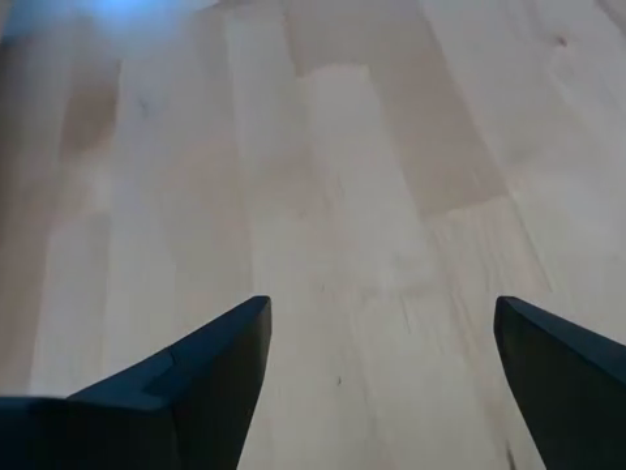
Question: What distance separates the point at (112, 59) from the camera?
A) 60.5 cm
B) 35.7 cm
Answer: B)

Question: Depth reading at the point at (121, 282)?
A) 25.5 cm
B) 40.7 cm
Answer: A)

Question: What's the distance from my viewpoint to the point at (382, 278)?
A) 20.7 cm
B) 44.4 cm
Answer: A)

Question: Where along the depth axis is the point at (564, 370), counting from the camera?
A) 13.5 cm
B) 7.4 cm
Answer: B)

